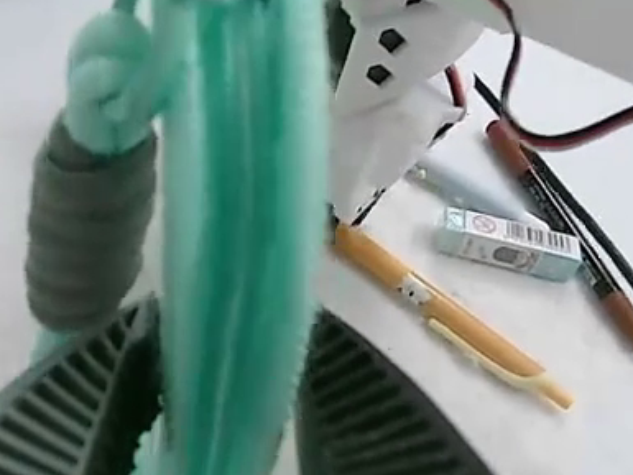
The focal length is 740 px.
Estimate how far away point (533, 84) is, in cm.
43.9
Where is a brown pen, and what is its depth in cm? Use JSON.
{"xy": [625, 316], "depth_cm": 31.5}
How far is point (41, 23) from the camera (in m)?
0.433
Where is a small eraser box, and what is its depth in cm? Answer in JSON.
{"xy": [508, 240], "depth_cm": 33.3}
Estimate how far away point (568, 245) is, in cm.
33.5
